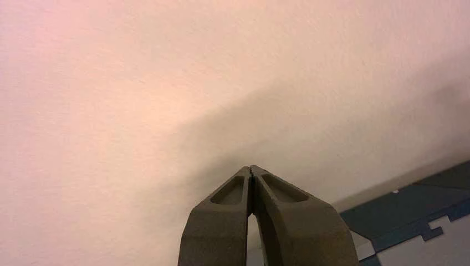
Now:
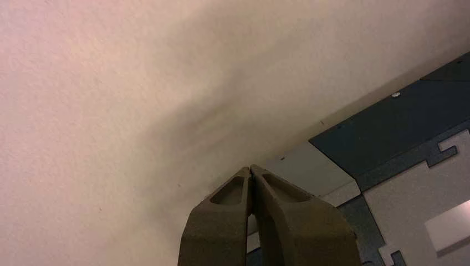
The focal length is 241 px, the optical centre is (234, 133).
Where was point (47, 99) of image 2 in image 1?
[161, 215]
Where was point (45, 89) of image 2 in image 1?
[162, 208]
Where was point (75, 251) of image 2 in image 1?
out of view
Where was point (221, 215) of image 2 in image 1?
on the gripper
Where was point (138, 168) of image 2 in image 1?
out of view
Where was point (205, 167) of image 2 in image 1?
out of view
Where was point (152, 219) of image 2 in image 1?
out of view
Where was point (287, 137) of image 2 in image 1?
out of view
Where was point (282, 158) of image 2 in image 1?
out of view
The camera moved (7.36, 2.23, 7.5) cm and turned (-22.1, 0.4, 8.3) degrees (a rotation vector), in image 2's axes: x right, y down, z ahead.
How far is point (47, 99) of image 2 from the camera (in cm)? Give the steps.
In image 1: (161, 215)
Lens distortion: small
Without the rotation = (161, 215) rotated by (22.1, -0.4, -8.3) degrees = (169, 129)
Parallax in x = 169 - 47 = 122 px
Pixels from centre = 169 - 234 = -65 px
Depth = (focal length * move right - pixels from centre * move ahead) / parallax = (241 * 7.36 - (-65) * 7.5) / 122 = (1773.76 - (-487.5)) / 122 = 2261.26 / 122 = 18.5 cm
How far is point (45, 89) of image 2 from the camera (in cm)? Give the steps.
In image 1: (162, 208)
Lens distortion: small
Without the rotation = (162, 208) rotated by (22.1, -0.4, -8.3) degrees = (168, 122)
Parallax in x = 168 - 45 = 123 px
Pixels from centre = 168 - 234 = -66 px
Depth = (focal length * move right - pixels from centre * move ahead) / parallax = (241 * 7.36 - (-66) * 7.5) / 123 = (1773.76 - (-495)) / 123 = 2268.76 / 123 = 18.4 cm
